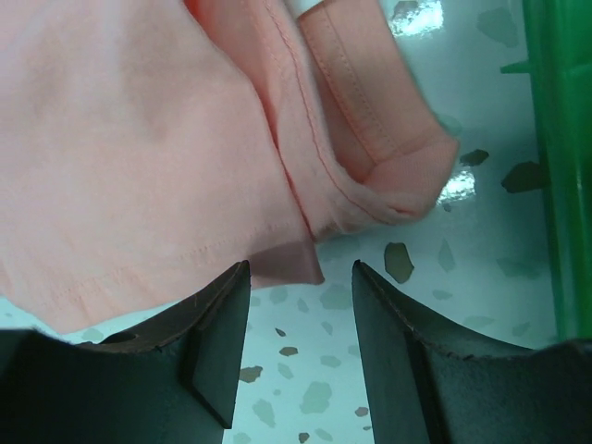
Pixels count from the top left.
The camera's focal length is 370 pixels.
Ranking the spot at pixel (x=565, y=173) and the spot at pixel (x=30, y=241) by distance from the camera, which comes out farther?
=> the spot at pixel (x=30, y=241)
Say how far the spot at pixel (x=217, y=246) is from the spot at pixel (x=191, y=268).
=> 2.0 centimeters
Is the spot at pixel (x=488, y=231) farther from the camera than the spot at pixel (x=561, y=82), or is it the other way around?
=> the spot at pixel (x=488, y=231)
